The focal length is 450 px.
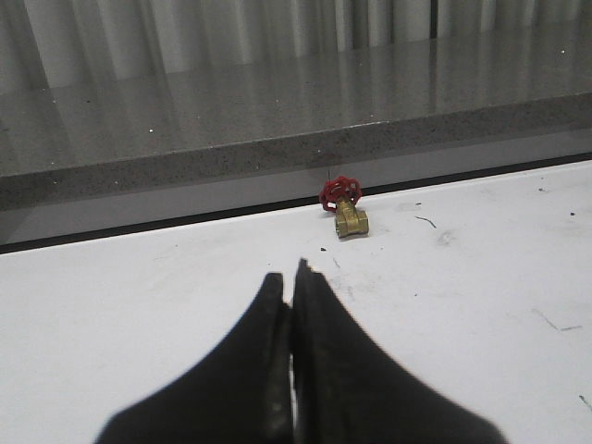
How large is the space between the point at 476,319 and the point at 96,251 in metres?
0.42

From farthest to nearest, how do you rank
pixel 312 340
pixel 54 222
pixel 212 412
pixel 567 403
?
pixel 54 222 → pixel 567 403 → pixel 312 340 → pixel 212 412

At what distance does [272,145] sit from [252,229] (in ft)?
0.34

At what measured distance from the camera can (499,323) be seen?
14.05 inches

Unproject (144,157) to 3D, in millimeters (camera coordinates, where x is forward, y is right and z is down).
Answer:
(536, -179, -51)

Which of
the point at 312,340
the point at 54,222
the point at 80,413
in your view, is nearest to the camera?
the point at 312,340

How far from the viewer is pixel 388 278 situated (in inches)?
16.80

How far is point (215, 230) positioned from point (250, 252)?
0.243 ft

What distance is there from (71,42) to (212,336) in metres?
0.97

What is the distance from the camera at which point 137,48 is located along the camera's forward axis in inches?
43.66

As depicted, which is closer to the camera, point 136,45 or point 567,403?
point 567,403

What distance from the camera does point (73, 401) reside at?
333 millimetres

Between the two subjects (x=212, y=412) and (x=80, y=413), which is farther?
(x=80, y=413)

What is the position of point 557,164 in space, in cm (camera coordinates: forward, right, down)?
(61.2, 34.8, -5.0)

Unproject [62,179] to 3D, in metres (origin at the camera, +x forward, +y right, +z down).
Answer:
(0.535, -0.274, -0.025)

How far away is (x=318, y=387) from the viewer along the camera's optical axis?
72mm

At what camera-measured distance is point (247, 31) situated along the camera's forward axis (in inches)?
43.81

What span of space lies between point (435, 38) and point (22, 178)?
1.02 meters

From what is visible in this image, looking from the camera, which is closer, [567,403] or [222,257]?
[567,403]

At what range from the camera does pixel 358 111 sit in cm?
61.1

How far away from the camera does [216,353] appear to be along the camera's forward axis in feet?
0.26

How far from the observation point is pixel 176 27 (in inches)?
42.38

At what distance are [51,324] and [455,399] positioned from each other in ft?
1.15
